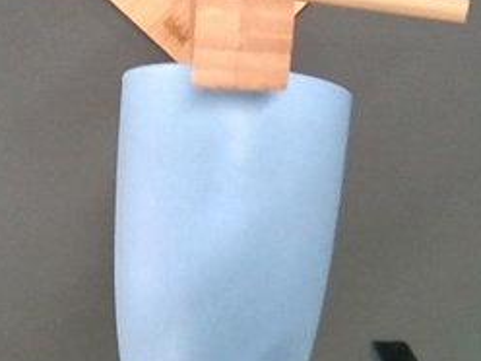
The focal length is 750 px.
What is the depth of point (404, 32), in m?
0.540
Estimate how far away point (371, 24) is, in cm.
53.9
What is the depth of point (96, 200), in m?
0.576
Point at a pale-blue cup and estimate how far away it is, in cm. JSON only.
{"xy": [227, 173], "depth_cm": 21.3}
